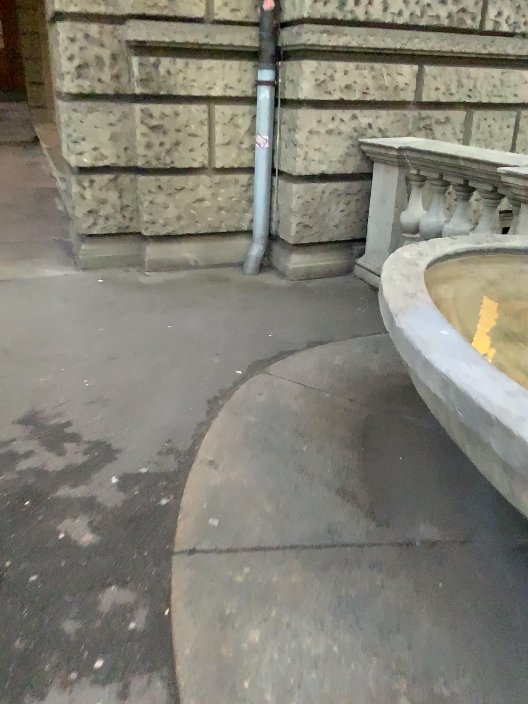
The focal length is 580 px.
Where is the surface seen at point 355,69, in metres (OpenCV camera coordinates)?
(0.67, -2.00, 4.24)

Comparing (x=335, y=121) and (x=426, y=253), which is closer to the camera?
(x=426, y=253)

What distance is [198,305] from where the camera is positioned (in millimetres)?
4039

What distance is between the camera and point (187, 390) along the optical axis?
2920mm

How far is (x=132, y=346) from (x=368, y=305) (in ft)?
5.69

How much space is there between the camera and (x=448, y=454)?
8.11 ft

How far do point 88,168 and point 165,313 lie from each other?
1439 millimetres

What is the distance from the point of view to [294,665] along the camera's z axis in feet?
5.12

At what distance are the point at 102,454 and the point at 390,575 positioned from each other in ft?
4.09

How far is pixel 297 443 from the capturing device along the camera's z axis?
2.51m

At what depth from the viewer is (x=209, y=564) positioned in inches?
74.2

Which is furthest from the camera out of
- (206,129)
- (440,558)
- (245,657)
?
(206,129)

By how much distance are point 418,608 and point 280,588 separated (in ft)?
1.36

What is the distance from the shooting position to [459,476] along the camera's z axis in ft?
7.62

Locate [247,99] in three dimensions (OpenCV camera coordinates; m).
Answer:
(-0.12, -1.86, 4.43)

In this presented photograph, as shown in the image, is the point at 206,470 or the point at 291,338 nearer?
the point at 206,470

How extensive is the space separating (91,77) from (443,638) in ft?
13.6

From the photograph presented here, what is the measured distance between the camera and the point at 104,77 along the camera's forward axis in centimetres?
420

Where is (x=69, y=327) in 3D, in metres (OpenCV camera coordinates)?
(-1.21, -0.11, 3.64)

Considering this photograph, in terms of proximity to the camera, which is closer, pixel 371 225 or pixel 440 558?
pixel 440 558

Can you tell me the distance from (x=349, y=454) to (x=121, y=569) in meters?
1.04

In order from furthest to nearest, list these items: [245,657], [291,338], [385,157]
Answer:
1. [385,157]
2. [291,338]
3. [245,657]

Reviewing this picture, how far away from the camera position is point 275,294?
4277mm
